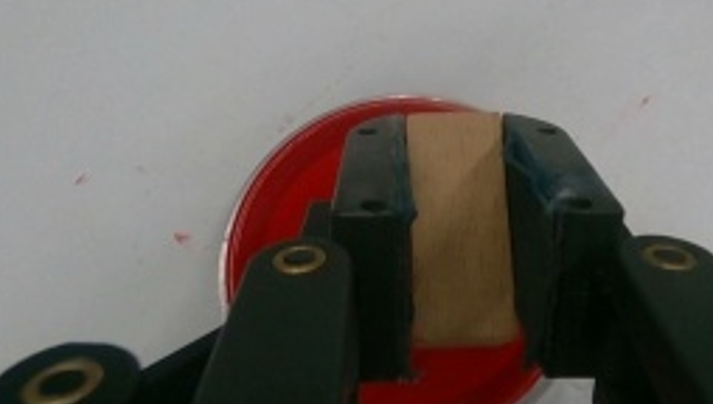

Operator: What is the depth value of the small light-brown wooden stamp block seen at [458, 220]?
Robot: Close to 0.10 meters.
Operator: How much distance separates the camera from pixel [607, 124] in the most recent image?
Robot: Depth: 0.15 meters.
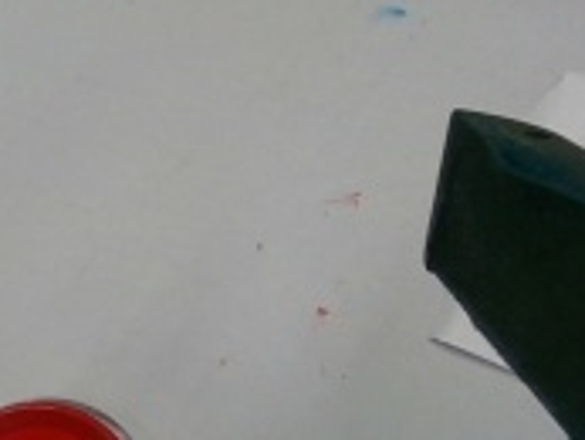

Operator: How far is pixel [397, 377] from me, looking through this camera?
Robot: Roughly 0.22 meters.
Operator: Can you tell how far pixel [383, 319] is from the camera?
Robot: The camera is 0.23 meters from pixel [383, 319].
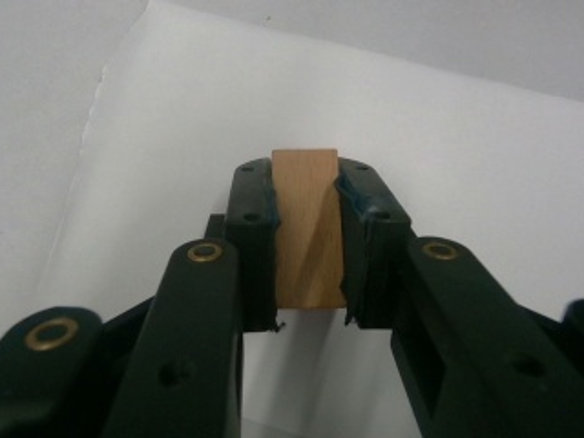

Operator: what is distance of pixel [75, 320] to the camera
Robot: Estimated at 0.06 meters.
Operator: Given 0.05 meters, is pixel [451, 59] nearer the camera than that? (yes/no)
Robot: No
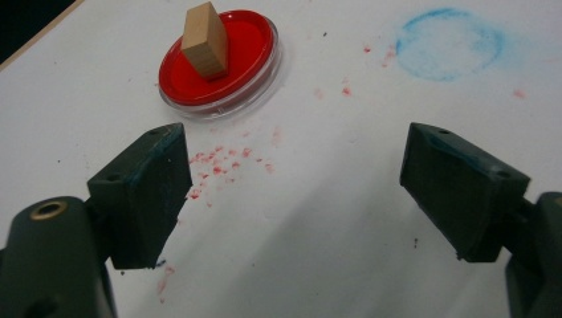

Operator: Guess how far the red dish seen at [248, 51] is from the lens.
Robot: 0.17 meters or so.
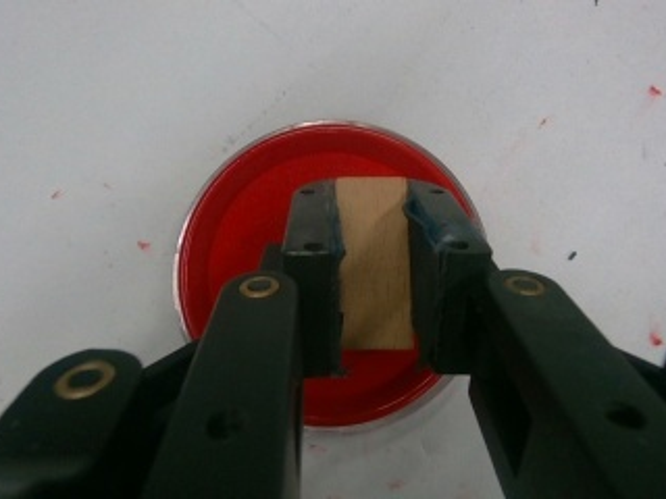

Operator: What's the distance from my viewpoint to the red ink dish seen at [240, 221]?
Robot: It's 0.12 meters away.
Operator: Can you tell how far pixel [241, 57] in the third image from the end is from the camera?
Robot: It's roughly 0.12 meters from the lens.
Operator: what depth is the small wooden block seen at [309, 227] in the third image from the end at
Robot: It's 0.10 meters away.
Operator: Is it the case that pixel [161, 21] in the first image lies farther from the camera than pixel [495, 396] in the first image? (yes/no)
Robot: Yes
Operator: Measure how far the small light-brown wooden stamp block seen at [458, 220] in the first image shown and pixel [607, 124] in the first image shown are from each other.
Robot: ~0.07 meters
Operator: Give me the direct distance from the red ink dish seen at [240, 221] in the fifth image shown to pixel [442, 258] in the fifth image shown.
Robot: The distance is about 0.06 meters.
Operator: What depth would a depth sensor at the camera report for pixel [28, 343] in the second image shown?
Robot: It's roughly 0.24 meters from the lens.
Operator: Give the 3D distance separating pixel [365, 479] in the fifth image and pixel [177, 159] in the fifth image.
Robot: It comes to 0.10 meters.
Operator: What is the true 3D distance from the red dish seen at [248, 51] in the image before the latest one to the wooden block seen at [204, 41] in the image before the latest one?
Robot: Best guess: 0.03 meters.
